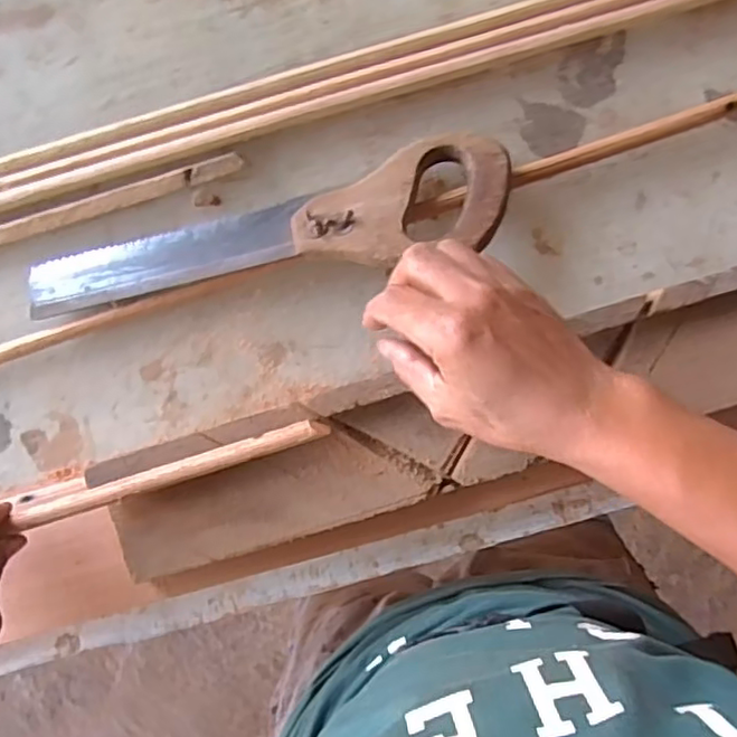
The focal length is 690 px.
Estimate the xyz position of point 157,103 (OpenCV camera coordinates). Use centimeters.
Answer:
(-16.1, -20.2, 52.4)

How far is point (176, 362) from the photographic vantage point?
527mm

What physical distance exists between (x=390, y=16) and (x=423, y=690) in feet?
1.536

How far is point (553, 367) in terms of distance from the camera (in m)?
0.374

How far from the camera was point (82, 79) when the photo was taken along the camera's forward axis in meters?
0.529

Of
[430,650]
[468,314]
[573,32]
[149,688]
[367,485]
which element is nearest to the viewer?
[468,314]

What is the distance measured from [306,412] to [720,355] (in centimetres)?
28.0

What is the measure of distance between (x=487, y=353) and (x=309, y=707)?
322mm

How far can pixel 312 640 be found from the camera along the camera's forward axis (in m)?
0.647

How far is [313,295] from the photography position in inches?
20.45

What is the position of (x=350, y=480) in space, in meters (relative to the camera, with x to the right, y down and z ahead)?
(-0.012, 0.076, 0.468)

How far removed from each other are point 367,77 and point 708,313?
0.291 meters

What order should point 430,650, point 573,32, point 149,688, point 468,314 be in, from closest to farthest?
point 468,314
point 430,650
point 573,32
point 149,688

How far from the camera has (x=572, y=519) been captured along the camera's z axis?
53.6 cm

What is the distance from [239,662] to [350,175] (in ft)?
3.772

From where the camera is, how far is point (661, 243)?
21.19 inches

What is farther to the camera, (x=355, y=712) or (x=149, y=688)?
(x=149, y=688)

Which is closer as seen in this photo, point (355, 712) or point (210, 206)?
point (355, 712)

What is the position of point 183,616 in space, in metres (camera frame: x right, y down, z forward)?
(-0.144, 0.194, 0.530)

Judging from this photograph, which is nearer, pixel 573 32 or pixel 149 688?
pixel 573 32

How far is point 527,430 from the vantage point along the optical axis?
0.375 meters

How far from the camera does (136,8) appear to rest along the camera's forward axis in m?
0.531

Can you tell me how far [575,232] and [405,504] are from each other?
24.5cm
